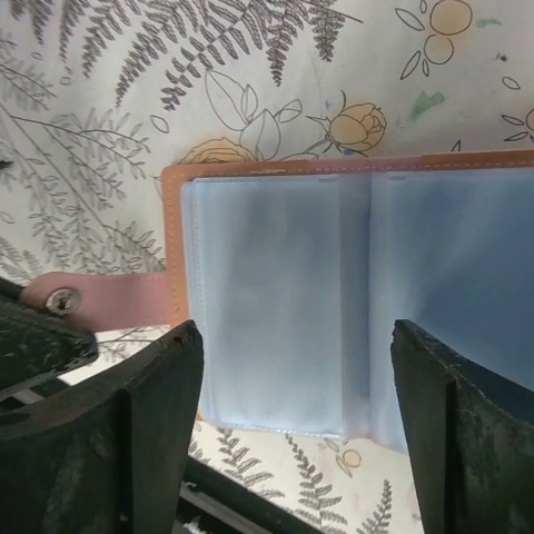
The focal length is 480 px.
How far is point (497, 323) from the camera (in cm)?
15.0
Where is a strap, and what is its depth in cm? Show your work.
Position in the image: (119, 300)
Edge pixels: (21, 300), (168, 302)
Size in the image = sqrt((168 - 21)^2 + (302 - 300)^2) = 147 px
Physical size ≈ 5.2 cm
Depth = focal length * physical size / size in the image = 480 * 5.2 / 147 = 17.0 cm
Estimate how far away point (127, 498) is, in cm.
8.5
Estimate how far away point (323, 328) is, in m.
0.168
